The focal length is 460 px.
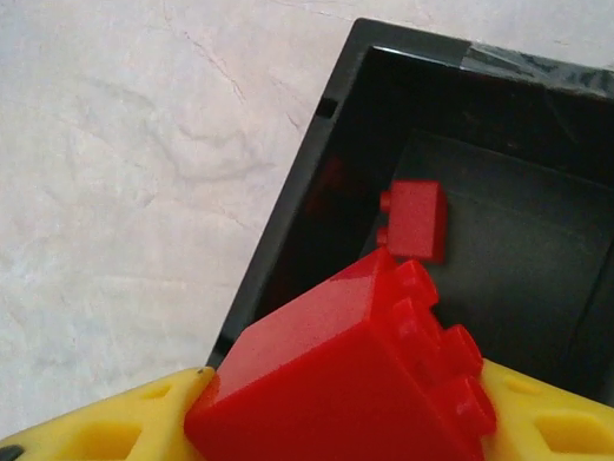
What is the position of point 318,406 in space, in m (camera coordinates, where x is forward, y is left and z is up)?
(0.069, -0.002, -0.026)

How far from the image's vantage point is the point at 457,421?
0.068 metres

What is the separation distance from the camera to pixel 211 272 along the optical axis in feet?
0.860

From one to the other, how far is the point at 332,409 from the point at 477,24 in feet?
0.704

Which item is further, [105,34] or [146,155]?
[105,34]

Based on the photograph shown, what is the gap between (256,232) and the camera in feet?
0.834

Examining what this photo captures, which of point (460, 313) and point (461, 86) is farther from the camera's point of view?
point (460, 313)

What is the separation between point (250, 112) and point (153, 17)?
0.112m

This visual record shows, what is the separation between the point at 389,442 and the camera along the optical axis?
0.226ft

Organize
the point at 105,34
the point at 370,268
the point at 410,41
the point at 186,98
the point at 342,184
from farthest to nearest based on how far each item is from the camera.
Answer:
1. the point at 105,34
2. the point at 186,98
3. the point at 342,184
4. the point at 410,41
5. the point at 370,268

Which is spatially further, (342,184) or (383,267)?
(342,184)

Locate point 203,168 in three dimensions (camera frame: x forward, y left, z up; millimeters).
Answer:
(275, 61, 37)

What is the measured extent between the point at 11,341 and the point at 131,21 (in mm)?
231

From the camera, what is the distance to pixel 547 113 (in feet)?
0.483

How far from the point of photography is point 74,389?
0.290 metres

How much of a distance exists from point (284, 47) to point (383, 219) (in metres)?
0.121

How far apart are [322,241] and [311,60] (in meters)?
0.124

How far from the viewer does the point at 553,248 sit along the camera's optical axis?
0.191m

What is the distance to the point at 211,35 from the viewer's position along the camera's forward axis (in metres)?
0.288

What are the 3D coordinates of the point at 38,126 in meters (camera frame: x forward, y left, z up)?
(0.341, 0.195, 0.075)

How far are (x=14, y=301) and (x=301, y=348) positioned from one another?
1.060 ft

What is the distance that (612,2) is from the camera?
0.197 m

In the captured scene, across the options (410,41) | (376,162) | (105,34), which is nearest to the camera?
(410,41)
